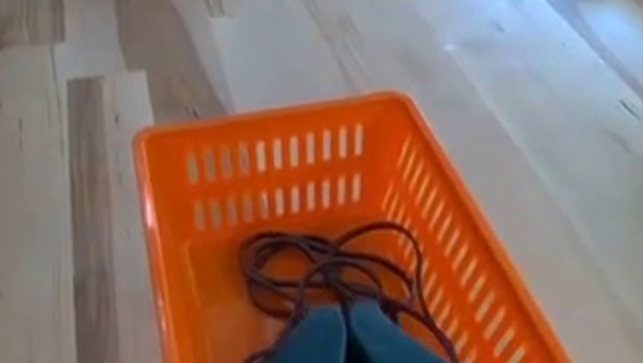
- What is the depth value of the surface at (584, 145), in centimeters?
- Around 34.1 centimeters
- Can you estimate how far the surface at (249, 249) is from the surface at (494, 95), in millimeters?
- Around 175 millimeters
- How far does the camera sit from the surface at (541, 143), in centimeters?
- Around 33.9 centimeters
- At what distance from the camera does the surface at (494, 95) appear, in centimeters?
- Around 36.6 centimeters
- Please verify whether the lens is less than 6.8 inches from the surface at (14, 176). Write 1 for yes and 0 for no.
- 0
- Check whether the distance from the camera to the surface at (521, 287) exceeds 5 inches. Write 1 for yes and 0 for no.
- 1
